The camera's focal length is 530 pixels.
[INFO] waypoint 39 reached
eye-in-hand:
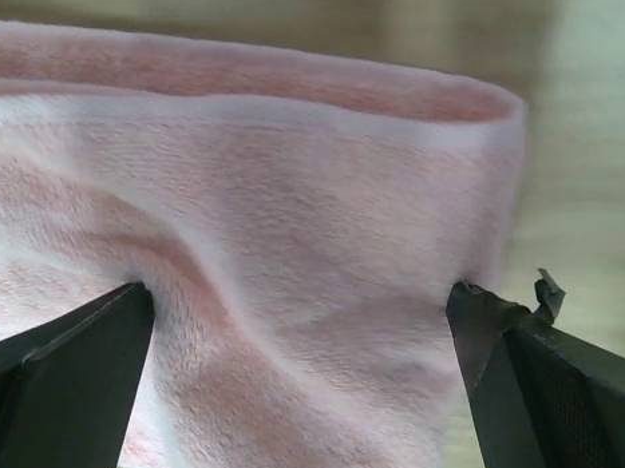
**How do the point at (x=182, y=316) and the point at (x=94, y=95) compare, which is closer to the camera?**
point at (x=94, y=95)

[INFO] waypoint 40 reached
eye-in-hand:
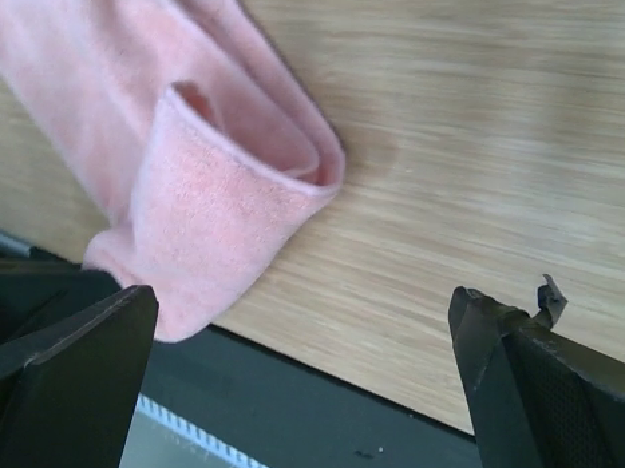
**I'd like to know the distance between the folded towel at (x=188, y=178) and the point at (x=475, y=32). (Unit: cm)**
15.3

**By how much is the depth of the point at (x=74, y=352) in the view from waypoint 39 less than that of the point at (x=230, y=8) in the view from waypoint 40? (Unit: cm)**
18.2

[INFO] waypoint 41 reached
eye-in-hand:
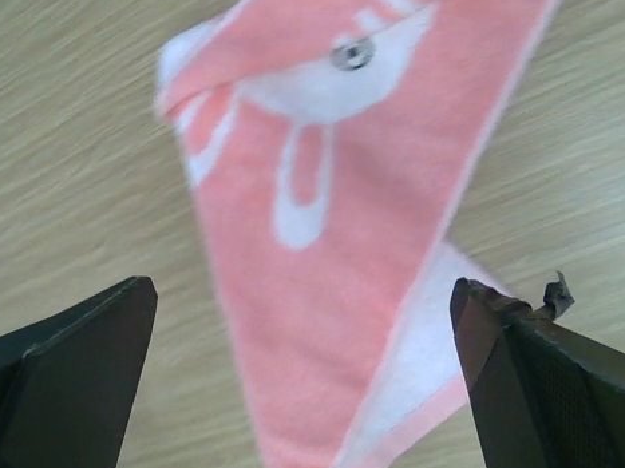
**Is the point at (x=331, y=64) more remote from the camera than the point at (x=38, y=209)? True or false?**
False

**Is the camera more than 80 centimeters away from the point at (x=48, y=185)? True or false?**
False

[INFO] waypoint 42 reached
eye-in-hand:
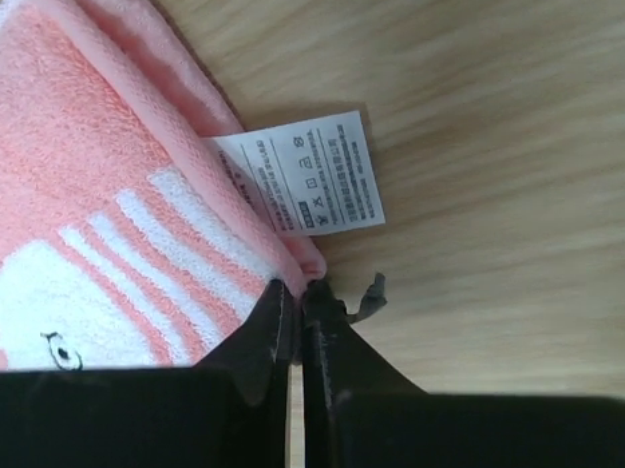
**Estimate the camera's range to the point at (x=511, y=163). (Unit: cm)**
10.9

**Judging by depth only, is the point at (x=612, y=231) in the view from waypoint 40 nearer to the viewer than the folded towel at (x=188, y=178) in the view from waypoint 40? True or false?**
True

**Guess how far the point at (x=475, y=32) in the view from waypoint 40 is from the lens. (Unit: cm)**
22.6

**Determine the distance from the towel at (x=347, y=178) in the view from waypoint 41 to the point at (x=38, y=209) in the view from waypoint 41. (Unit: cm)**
23.1

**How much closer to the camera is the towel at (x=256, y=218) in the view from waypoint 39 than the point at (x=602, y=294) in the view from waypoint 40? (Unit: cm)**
9.1

